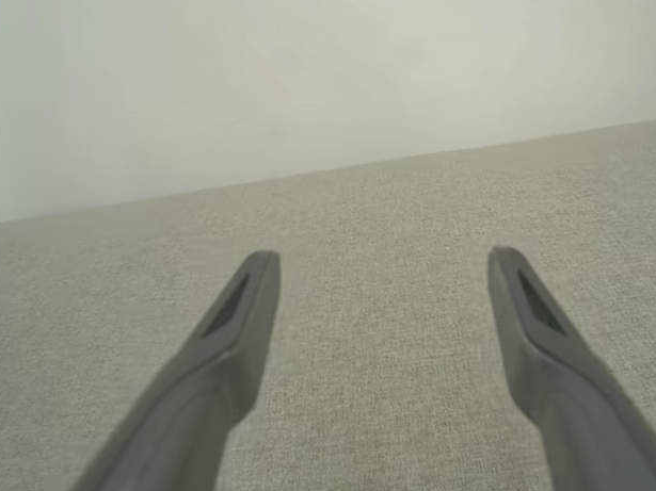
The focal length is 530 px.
Estimate the camera's range to point (597, 442). Report lengths in millimeters.

66 millimetres.

Estimate the camera's range to point (636, 231). Report lengths in millimeters.

272 millimetres.

Estimate the camera's range to point (16, 132). Report lengths in millimeters.

622 millimetres.

Estimate the camera's range to point (539, 15). Report lengths in millimeters.

494 millimetres.

Estimate the camera's range to point (550, 110). Report lengths in millimeters.

542 millimetres.

Estimate the camera's range to point (176, 42). Report lengths in millimeters.

550 millimetres.

